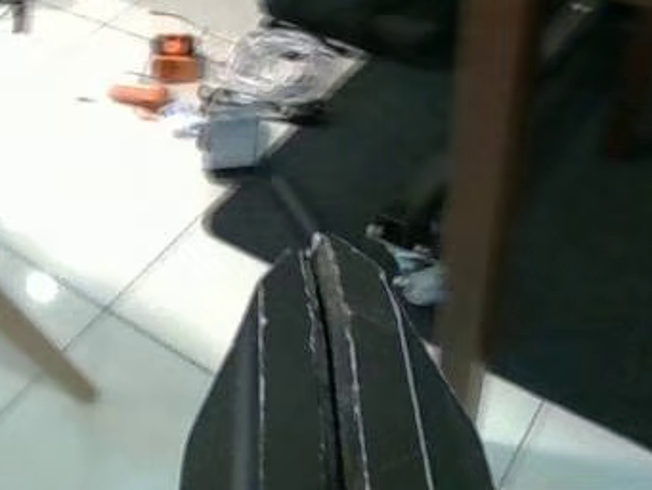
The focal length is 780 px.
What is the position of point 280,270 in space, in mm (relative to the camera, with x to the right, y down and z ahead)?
(-6, 3, 100)

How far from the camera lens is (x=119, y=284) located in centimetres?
109.3

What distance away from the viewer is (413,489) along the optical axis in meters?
0.073

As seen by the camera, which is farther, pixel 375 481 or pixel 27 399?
pixel 27 399

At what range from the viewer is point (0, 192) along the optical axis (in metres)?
1.240

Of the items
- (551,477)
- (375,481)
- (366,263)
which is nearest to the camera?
(375,481)

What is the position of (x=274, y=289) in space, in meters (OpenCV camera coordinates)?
(-0.006, 0.005, 0.096)

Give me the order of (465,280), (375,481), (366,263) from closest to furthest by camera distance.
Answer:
1. (375,481)
2. (366,263)
3. (465,280)

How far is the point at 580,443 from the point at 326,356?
35.71 inches

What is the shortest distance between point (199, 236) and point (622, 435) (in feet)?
1.970

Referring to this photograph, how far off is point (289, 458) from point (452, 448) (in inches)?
0.66

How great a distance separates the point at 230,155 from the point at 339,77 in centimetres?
27.8

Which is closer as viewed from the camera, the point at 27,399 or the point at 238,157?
the point at 27,399

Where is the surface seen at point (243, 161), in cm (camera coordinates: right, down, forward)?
(-12.7, -13.0, 119.2)

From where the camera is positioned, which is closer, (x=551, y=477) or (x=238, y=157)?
(x=551, y=477)

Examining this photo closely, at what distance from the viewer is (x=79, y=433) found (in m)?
0.944

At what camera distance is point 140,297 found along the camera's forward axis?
1.074 metres

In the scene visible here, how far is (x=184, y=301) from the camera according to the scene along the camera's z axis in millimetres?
1065

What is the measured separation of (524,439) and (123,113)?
33.42 inches

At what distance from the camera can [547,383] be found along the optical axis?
3.196 ft

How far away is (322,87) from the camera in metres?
1.327

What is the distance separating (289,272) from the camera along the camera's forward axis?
10.0 centimetres

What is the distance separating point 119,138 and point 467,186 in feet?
2.846
